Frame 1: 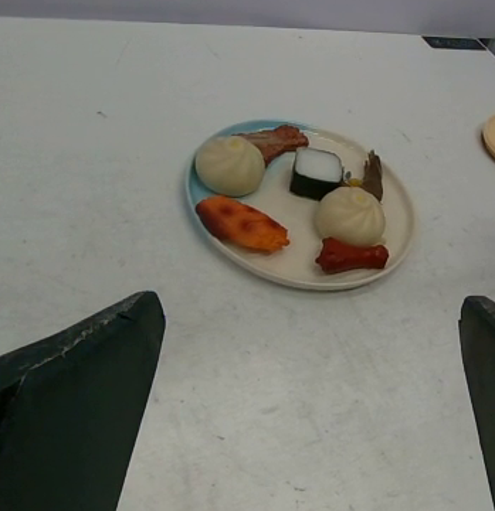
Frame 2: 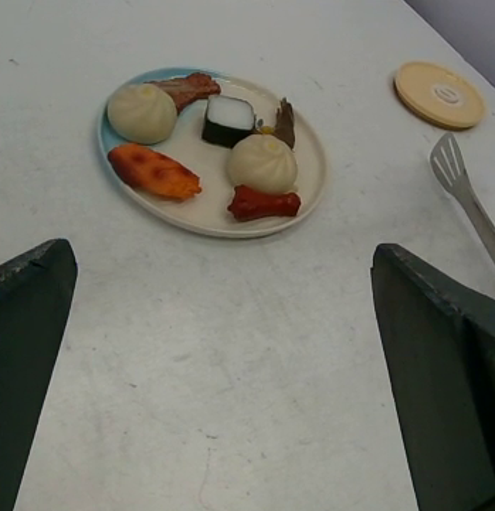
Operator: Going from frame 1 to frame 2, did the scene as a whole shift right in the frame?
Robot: no
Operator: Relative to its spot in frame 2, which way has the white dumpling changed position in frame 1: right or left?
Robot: right
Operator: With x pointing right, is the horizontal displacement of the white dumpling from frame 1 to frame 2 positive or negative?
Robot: negative
